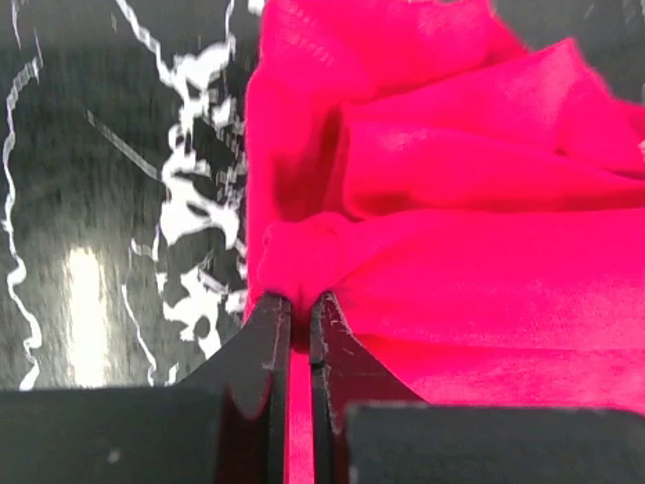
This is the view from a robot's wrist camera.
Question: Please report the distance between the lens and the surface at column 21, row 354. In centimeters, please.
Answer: 18.9 cm

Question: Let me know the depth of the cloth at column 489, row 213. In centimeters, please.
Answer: 17.3 cm

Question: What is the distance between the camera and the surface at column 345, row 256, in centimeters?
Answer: 15.1 cm

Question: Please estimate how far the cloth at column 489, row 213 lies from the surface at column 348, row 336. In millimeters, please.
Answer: 87 mm

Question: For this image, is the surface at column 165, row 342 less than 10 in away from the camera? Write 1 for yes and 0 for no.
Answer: 1

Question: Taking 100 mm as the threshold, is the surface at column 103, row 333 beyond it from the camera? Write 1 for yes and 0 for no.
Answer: 1

